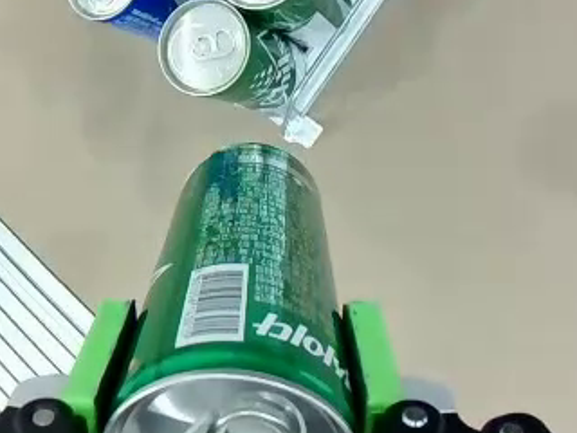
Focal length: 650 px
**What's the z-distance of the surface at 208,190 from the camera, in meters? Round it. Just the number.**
0.18

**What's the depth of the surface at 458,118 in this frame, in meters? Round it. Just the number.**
0.43

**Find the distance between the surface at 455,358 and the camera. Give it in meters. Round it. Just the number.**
0.45

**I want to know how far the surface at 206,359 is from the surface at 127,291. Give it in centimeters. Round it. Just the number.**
42

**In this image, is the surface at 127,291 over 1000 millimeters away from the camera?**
Nope.

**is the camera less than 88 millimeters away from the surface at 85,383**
Nope.

